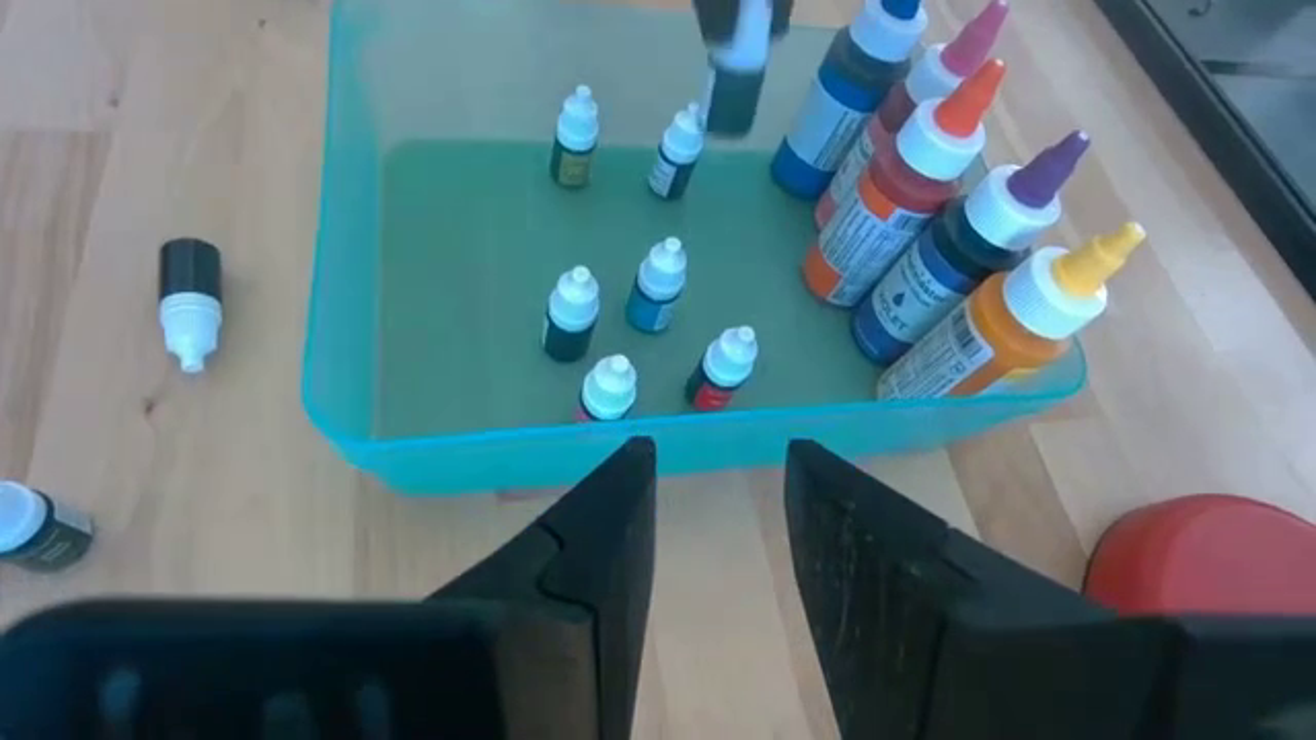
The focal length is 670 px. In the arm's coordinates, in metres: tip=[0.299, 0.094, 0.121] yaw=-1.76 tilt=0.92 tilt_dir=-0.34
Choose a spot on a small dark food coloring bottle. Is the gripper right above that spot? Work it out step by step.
Small dark food coloring bottle: pixel (720, 377)
Where the gripper would land: (612, 628)
Error right in the image ≈ 0.032 m
Error up in the image ≈ 0.082 m
Image right, in the arm's axes = (cos(yaw), sin(yaw)) = (cos(-1.76), sin(-1.76)) = (-0.188, -0.982)
Image up, in the arm's axes = (-sin(yaw), cos(yaw)) = (0.982, -0.188)
Move = error right × image right + error up × image up = 0.032 × (-0.188, -0.982) + 0.082 × (0.982, -0.188) = (0.075, -0.047) m
Target = tip + move = (0.299, 0.094) + (0.075, -0.047) = (0.374, 0.047) m
Distance to move = √(0.075² + (-0.047)²) = 0.089 m
Lined up (within 0.02 m)? 0.089 ≥ 0.02, so no
